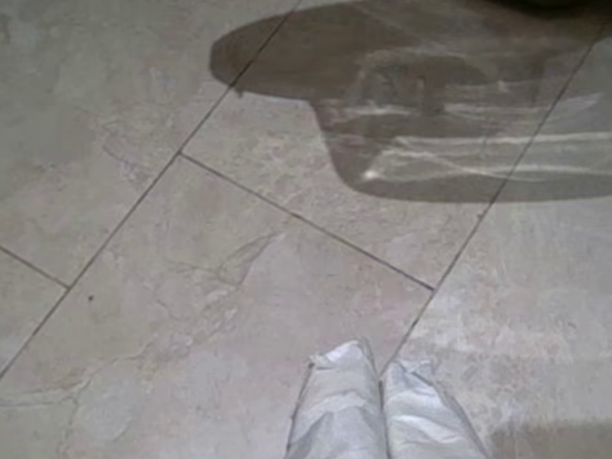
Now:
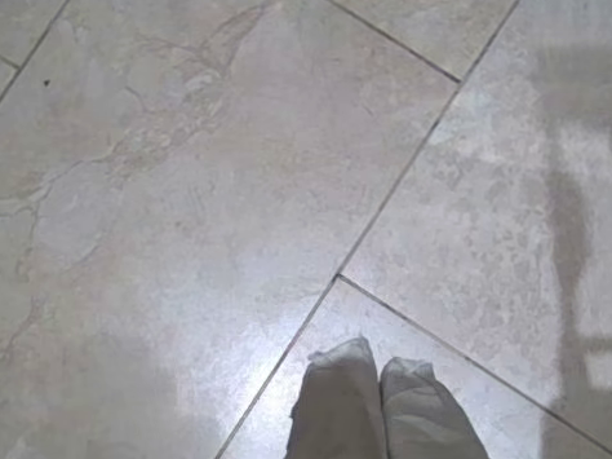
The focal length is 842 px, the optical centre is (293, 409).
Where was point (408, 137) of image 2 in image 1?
[393, 333]
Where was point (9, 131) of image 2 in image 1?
[58, 336]
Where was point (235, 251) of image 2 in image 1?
[247, 429]
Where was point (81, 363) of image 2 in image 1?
out of view
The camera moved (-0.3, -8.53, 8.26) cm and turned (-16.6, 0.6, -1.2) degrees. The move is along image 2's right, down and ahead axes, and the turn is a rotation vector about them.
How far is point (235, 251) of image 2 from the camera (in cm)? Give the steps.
Match in image 1: (247, 429)
Lens distortion: small
Without the rotation = (247, 429) rotated by (16.6, -0.6, 1.2) degrees = (238, 178)
Disparity in y = 178 − 251 = -73 px
Pixels from centre = 178 − 409 = -231 px
Depth = (focal length × move down − pixels from centre × move ahead) ÷ disparity = (842 × (-8.53) − (-231) × 8.26) ÷ (-73) = (-7182.26 − (-1908.06)) ÷ (-73) = -5274.2 ÷ (-73) = 72.2 cm
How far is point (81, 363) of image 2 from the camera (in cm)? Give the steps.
Match in image 1: out of view, so can't triangulate
Estimated depth ≈ 72.2 cm
